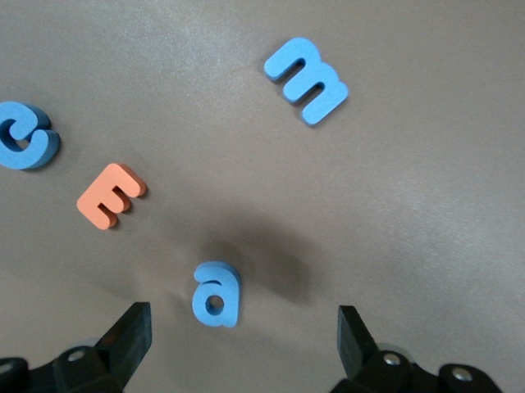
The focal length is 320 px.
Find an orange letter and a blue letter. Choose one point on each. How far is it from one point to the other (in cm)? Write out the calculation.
Orange letter: pixel (104, 198), depth ≈ 15.6 cm
Blue letter: pixel (22, 122), depth ≈ 15.2 cm
Offset in the image plane ≈ 5.3 cm
Depth offset = 15.6 - 15.2 = 0.4 cm
Straight-line distance = √(offset in the image plane² + depth offset²) = √(5.3² + 0.4²) = 5.3 cm
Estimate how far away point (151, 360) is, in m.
0.18
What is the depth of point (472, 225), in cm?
16.3
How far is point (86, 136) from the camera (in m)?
0.16
